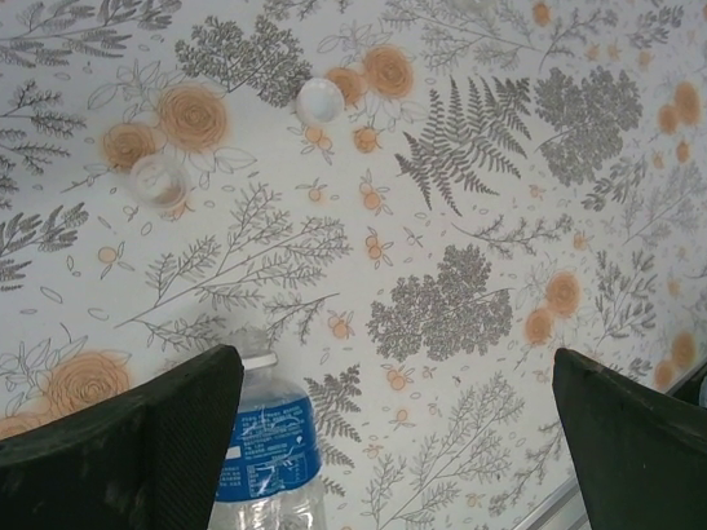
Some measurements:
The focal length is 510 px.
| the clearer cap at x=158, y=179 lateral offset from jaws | Left 5.6 inches. |
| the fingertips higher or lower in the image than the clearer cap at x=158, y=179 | Lower. |
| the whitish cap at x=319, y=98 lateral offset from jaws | Left 2.0 inches. |
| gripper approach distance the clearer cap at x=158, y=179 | 6.4 inches. |
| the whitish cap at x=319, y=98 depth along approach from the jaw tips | 9.3 inches. |
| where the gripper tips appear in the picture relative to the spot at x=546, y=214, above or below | Below. |
